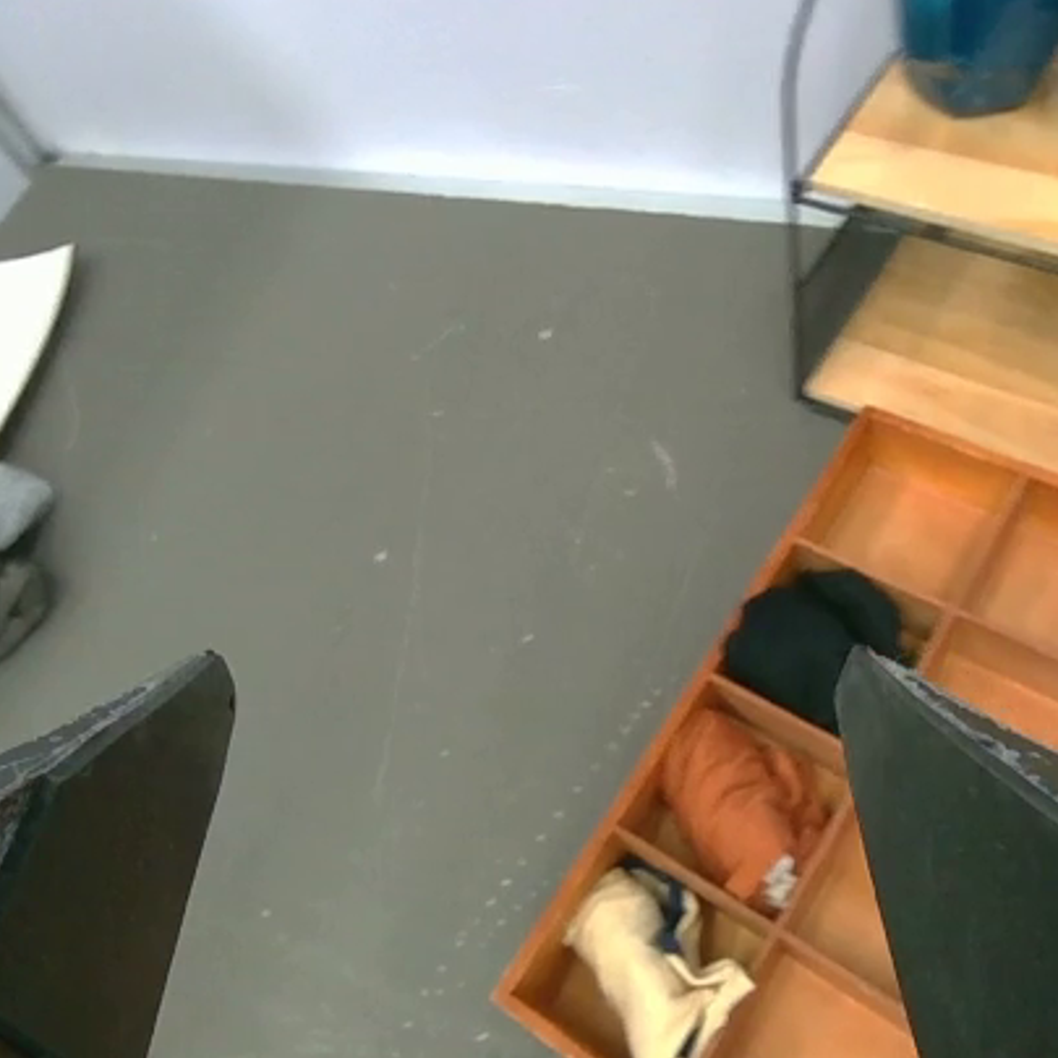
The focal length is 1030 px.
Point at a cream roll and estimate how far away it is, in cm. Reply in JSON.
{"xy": [654, 970], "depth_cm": 42.5}
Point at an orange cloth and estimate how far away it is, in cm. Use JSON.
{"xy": [745, 800], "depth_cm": 45.2}
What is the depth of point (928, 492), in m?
0.552
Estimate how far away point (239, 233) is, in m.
0.819
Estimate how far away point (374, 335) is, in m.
0.722
